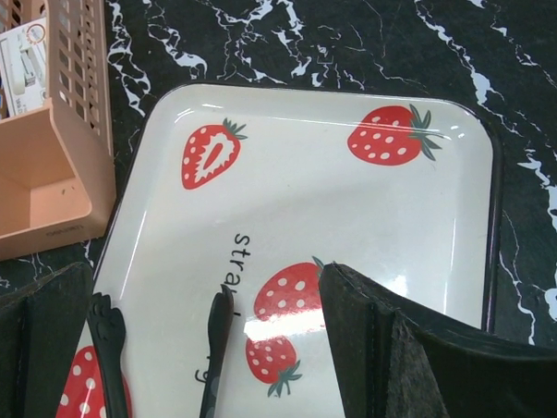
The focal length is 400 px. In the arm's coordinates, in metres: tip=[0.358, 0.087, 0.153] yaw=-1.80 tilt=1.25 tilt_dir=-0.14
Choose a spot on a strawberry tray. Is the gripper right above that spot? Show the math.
Strawberry tray: pixel (290, 180)
Where the gripper would land: (262, 319)
Gap right in the picture: about 0.026 m
Gap up in the picture: about 0.100 m
Picture right, in the arm's axes = (cos(yaw), sin(yaw)) = (cos(-1.80), sin(-1.80)) = (-0.227, -0.974)
Picture up, in the arm's axes = (-sin(yaw), cos(yaw)) = (0.974, -0.227)
Move = gap right * picture right + gap up * picture up = 0.026 * (-0.227, -0.974) + 0.100 * (0.974, -0.227) = (0.091, -0.048) m
Target = tip + move = (0.358, 0.087) + (0.091, -0.048) = (0.449, 0.039) m
Distance to move = sqrt(0.091^2 + (-0.048)^2) = 0.103 m
Lined up (within 0.02 m)? 0.103 >= 0.02, so no
